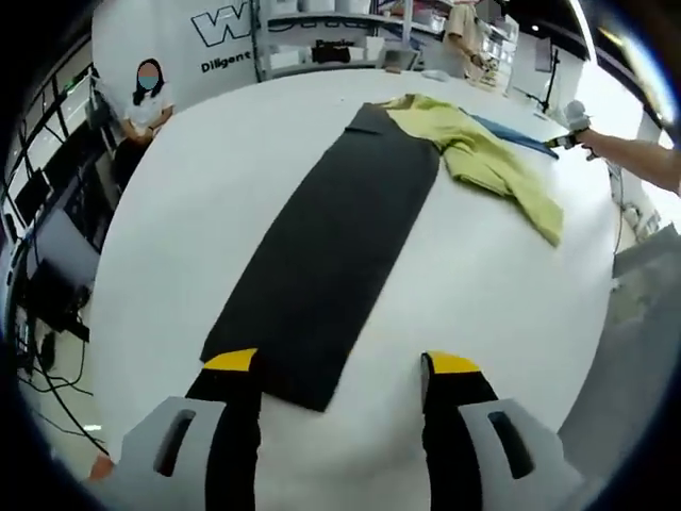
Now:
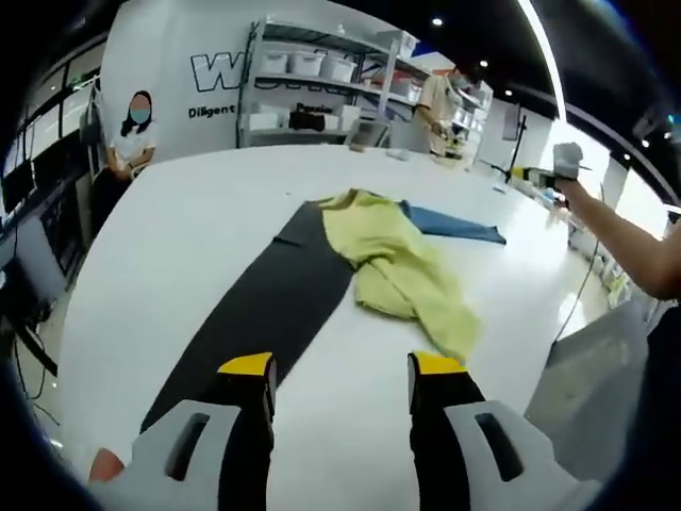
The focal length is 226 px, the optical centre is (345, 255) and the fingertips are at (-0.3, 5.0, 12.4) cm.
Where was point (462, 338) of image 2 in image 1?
[552, 221]
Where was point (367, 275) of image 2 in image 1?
[455, 154]
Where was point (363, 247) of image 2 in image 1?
[442, 133]
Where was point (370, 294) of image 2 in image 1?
[466, 169]
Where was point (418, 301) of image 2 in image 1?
[511, 181]
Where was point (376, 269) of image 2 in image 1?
[462, 151]
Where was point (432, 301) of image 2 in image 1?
[522, 184]
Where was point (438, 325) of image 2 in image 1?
[532, 205]
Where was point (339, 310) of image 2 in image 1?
[438, 184]
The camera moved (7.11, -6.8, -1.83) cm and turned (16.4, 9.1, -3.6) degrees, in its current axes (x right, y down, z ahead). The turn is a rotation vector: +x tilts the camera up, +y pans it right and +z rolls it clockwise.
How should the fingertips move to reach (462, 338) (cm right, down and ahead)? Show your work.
Same point in image 1: (552, 221)
Lens distortion: too large to triangulate
Estimated depth ≈ 24.2 cm
Right of the camera ≈ 14.6 cm
Down from the camera ≈ 10.4 cm
Offset = (right, down, depth) − fingertips = (14.6, 10.4, 24.2) − (-0.3, 5.0, 12.4) = (14.9, 5.4, 11.8) cm
Would the fingertips close on that exact spot? no
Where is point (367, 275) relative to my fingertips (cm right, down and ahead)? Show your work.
Same point in image 1: (455, 154)
Lens distortion: too large to triangulate
Estimated depth ≈ 29.7 cm
Right of the camera = (x − centre x) × depth ÷ focal length = (367 − 345) × 29.7 ÷ 226 = 2.9 cm
Down from the camera = (y − centre y) × depth ÷ focal length = (275 − 255) × 29.7 ÷ 226 = 2.6 cm
Offset = (right, down, depth) − fingertips = (2.9, 2.6, 29.7) − (-0.3, 5.0, 12.4) = (3.2, -2.4, 17.3) cm
Would the fingertips close on that exact spot? no
